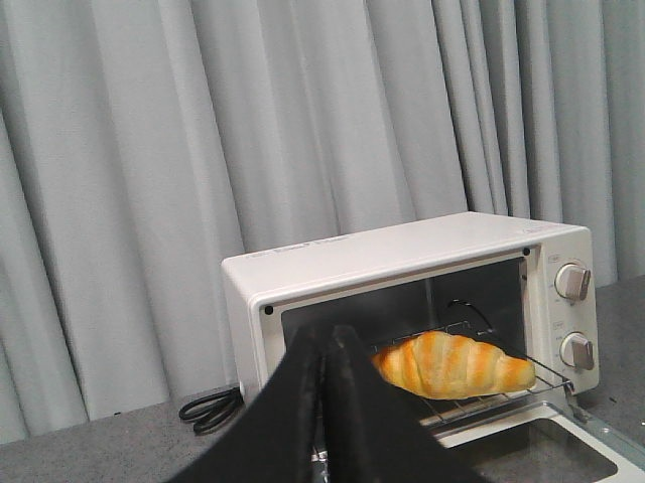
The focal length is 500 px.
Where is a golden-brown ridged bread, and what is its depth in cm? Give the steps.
Location: (437, 364)
Opposite edges: (453, 335), (453, 398)
Apparent size = 398 - 335 = 63 px
Physical size: about 5.7 cm
Depth = focal length * physical size / apparent size = 500 * 5.7 / 63 = 45.2 cm
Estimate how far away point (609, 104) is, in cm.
91.4
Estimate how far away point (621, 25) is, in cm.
90.2
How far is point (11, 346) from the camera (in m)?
0.638
